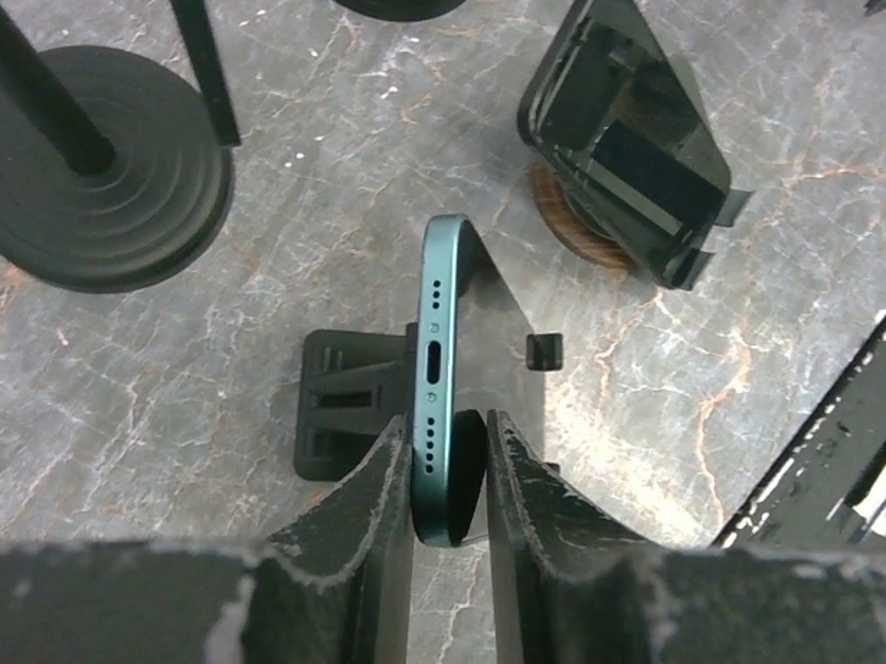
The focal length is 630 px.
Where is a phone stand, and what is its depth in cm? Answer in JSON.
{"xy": [633, 176], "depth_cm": 26.7}
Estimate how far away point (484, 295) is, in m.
0.152
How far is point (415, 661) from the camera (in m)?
0.287
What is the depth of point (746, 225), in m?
0.357
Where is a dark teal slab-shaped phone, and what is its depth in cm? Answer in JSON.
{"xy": [476, 378], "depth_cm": 14.1}
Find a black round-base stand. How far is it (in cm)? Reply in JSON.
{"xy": [103, 231], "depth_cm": 26.9}
